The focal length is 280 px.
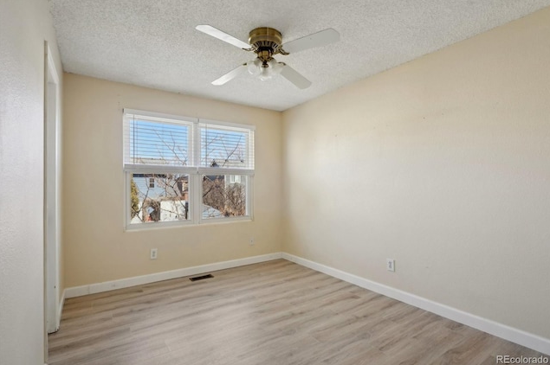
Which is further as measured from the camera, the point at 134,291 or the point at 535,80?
the point at 134,291

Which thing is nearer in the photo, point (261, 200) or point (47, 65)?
point (47, 65)

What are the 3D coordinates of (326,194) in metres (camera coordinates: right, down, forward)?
(0.73, 0.17, 3.94)

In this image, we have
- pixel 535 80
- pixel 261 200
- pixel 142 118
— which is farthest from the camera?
pixel 261 200

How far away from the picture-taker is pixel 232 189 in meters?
4.38

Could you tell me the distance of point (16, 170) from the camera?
46.8 inches

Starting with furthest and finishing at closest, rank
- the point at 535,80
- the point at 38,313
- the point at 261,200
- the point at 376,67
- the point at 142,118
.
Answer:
the point at 261,200, the point at 142,118, the point at 376,67, the point at 535,80, the point at 38,313

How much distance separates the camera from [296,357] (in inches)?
79.4

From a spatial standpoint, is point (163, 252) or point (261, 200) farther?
point (261, 200)

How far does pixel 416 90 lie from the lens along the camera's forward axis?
9.45 ft

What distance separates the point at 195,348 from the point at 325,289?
1704 mm

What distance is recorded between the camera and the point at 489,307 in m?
2.33

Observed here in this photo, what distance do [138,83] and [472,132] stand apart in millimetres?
3673

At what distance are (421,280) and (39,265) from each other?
315 centimetres

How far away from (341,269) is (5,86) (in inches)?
141

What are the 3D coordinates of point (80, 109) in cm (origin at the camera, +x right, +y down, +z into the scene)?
(-224, -84, 321)

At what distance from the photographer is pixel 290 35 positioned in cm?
238

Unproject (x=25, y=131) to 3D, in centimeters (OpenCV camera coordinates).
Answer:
(-119, -24, 133)

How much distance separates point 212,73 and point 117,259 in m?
2.49

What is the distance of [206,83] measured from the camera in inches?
137

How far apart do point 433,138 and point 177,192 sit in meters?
3.17

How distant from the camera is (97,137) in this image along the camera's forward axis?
3312 millimetres

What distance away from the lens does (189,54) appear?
2730 mm
